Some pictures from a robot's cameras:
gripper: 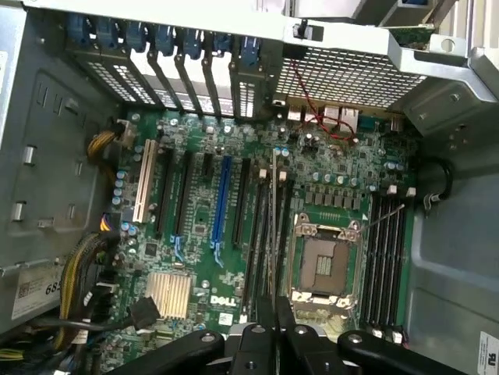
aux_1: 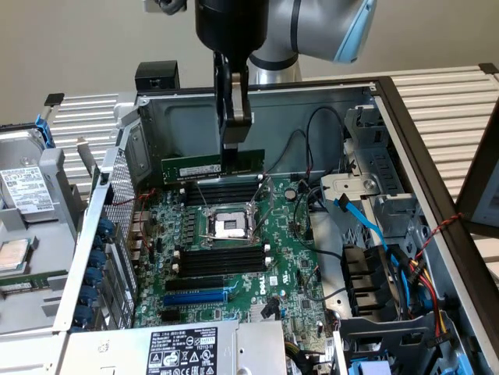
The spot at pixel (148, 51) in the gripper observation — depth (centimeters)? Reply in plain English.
From where the picture was taken, the spot at pixel (148, 51) in the gripper observation is about 22.6cm away.
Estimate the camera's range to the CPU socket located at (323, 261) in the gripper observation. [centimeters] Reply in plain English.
The distance between the lens and the CPU socket located at (323, 261) in the gripper observation is 32.5cm.
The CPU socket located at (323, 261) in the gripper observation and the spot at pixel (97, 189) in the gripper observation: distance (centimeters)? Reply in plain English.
Going straight from the CPU socket located at (323, 261) in the gripper observation to the spot at pixel (97, 189) in the gripper observation covers 24.5cm.
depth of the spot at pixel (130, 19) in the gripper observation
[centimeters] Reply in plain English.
Looking through the camera, the spot at pixel (130, 19) in the gripper observation is about 18.6cm away.
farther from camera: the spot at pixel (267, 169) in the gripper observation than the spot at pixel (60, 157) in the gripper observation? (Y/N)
Y
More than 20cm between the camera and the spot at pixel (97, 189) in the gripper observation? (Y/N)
Y
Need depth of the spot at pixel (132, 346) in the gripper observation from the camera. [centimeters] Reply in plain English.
From where the picture was taken, the spot at pixel (132, 346) in the gripper observation is about 31.6cm away.
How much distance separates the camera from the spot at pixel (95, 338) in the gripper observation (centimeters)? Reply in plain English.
Along the camera's viewing axis, the spot at pixel (95, 338) in the gripper observation is 30.7cm out.
